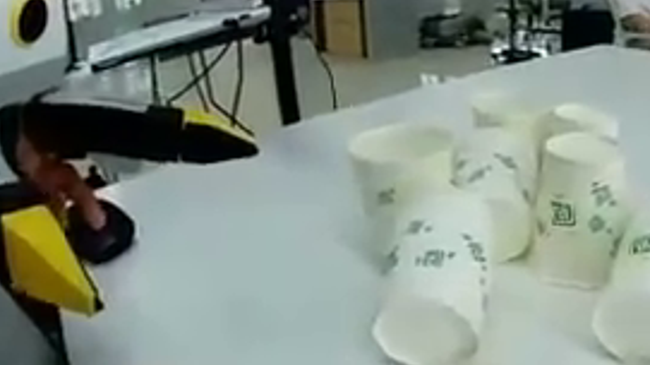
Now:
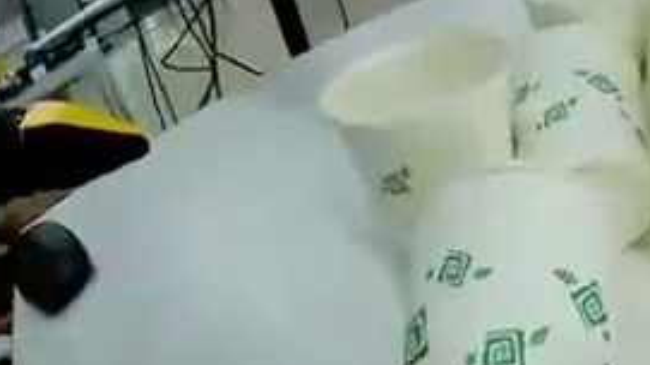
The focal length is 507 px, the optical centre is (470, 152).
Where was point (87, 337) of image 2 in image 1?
[134, 279]
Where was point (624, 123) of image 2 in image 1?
[516, 184]
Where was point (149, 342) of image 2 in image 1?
[191, 284]
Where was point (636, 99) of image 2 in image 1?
[531, 175]
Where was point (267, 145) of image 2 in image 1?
[277, 180]
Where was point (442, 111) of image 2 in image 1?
[417, 159]
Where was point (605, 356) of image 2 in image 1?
[481, 274]
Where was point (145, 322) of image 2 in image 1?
[186, 274]
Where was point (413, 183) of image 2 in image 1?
[395, 198]
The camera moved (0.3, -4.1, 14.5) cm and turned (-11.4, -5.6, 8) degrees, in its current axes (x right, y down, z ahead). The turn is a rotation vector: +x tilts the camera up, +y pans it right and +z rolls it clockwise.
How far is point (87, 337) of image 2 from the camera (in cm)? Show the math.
Same point in image 1: (134, 279)
Lens distortion: too large to triangulate
Depth ≈ 21.0 cm
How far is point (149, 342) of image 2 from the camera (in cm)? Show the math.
Same point in image 1: (191, 284)
Lens distortion: too large to triangulate
Depth ≈ 20.3 cm
